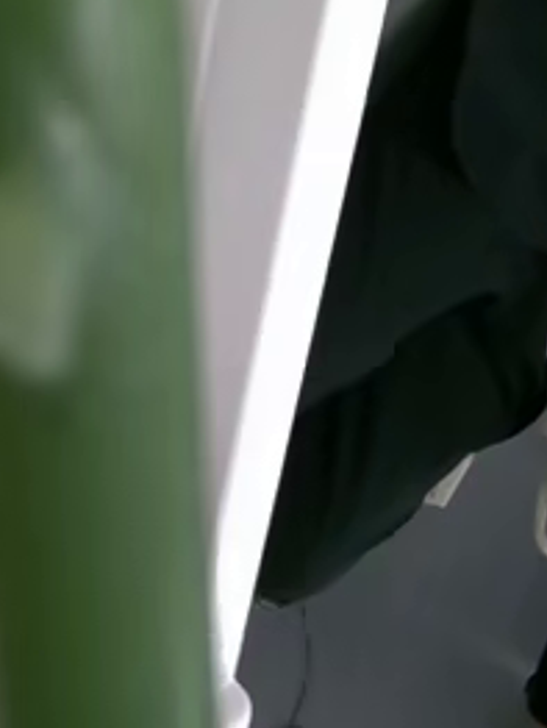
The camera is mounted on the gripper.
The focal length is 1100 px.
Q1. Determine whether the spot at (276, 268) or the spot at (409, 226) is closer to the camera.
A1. The spot at (276, 268)

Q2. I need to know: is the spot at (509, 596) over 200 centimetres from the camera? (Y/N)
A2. Y

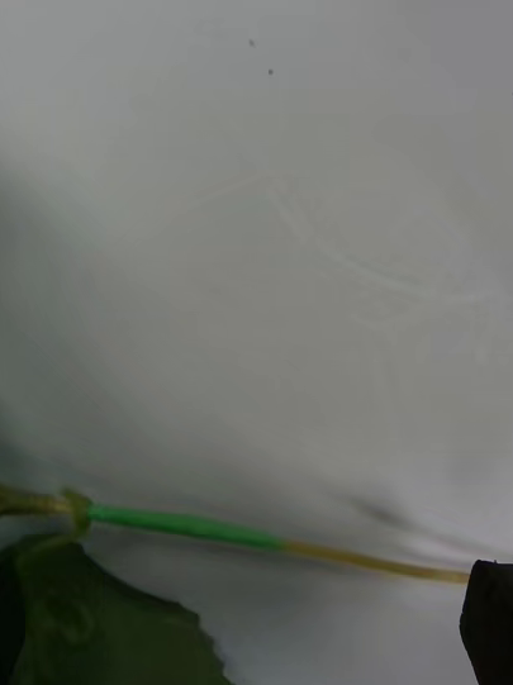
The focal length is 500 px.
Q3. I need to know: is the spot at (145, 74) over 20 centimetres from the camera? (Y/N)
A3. N

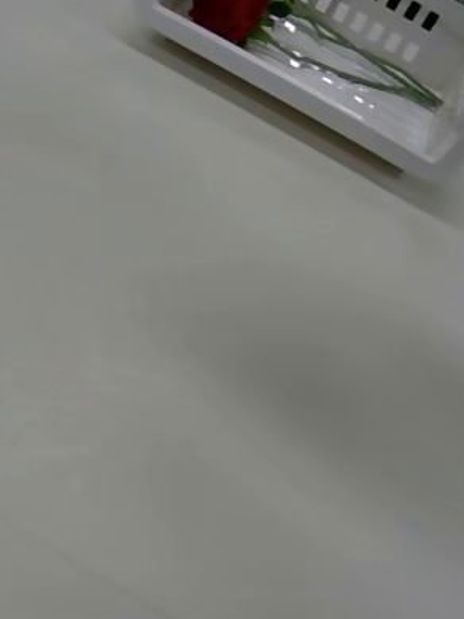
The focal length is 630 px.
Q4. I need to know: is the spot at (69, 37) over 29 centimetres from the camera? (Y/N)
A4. Y

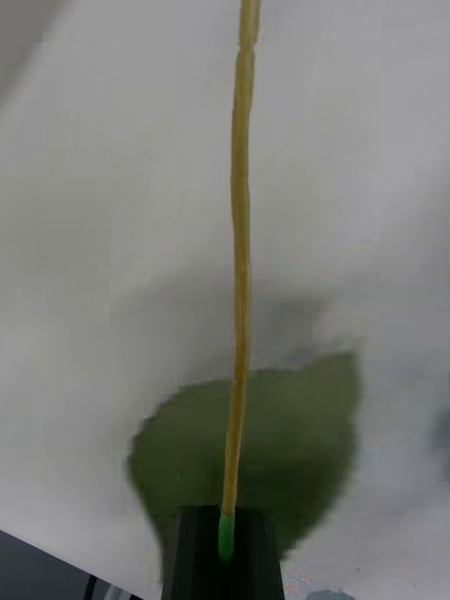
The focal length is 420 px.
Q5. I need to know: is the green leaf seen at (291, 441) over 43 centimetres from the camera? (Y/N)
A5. N

